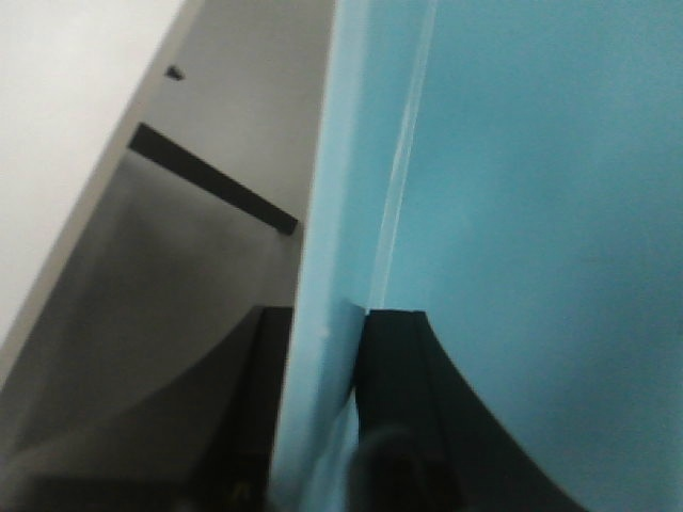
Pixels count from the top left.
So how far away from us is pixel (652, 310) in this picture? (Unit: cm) Pixel (652, 310) sits about 20.3 centimetres away.
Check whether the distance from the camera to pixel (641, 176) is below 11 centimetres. Nope.
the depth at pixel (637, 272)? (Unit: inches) 8.0 inches from the camera.
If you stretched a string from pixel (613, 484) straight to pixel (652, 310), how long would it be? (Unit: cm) Close to 6.6 centimetres.
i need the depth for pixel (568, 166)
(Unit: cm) Close to 20.8 centimetres.
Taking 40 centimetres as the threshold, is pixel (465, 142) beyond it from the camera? Nope.
